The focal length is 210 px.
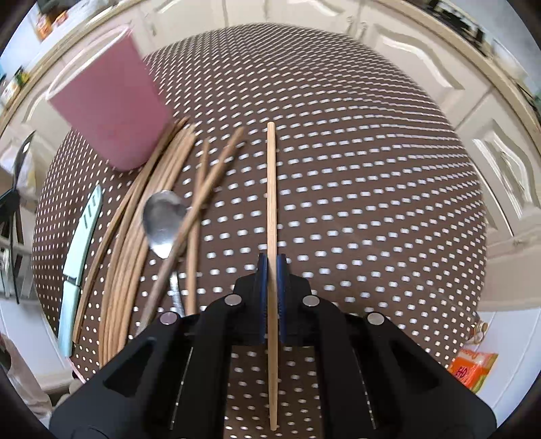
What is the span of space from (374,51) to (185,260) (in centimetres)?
37.6

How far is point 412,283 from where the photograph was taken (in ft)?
0.41

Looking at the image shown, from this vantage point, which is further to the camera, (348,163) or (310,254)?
(348,163)

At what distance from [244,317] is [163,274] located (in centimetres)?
8.3

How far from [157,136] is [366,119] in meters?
0.19

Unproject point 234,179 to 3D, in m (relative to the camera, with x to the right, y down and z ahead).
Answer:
(-0.028, -0.025, 0.152)

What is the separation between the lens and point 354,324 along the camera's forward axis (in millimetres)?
65

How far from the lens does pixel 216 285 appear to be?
12.8cm

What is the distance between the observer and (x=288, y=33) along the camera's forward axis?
0.23 meters

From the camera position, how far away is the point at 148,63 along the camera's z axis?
0.22 meters

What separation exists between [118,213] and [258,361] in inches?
6.05

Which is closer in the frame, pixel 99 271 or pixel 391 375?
pixel 391 375

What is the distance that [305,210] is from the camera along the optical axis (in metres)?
0.14

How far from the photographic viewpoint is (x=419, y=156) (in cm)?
16.1

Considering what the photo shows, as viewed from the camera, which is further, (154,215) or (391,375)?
(154,215)

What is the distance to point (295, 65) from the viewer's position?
20.0 cm

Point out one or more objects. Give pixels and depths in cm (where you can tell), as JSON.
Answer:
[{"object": "metal spoon", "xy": [162, 220], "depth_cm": 13.6}, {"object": "pink holder", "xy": [108, 108], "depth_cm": 9.7}, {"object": "dotted table", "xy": [354, 189], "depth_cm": 15.0}, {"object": "pale blue knife", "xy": [79, 243]}, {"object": "orange packet", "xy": [473, 365]}]

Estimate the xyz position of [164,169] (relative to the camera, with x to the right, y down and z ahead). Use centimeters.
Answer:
(-8.7, -3.6, 15.2)
